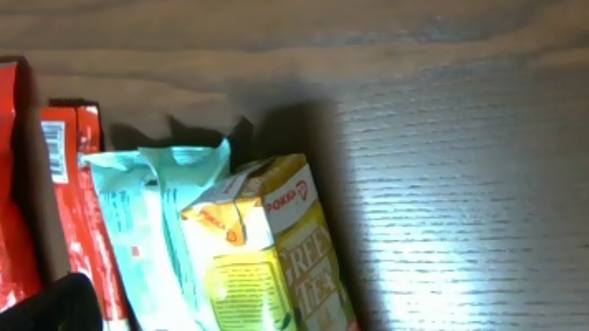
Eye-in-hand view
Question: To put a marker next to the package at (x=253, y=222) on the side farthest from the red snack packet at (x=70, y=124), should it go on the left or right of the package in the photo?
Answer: right

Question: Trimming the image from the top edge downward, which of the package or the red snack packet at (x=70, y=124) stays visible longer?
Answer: the package

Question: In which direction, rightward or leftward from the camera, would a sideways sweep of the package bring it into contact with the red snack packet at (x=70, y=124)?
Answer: leftward

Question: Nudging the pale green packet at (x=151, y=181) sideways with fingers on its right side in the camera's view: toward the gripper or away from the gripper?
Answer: away from the gripper

